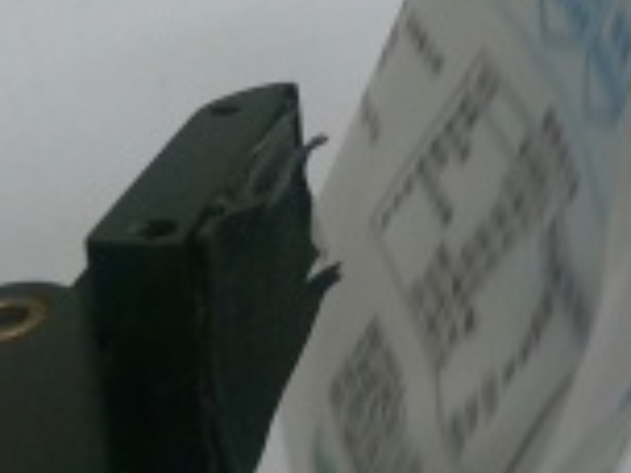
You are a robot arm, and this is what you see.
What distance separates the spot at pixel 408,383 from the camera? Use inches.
Depth: 4.5 inches.
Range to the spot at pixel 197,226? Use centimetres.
The depth is 7.8 centimetres.
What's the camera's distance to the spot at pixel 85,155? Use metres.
0.232 metres.
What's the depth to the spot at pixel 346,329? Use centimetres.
I'd estimate 11.4 centimetres.
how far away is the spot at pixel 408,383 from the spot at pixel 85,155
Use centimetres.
14.0 centimetres or so.
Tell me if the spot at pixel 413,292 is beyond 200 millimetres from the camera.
No
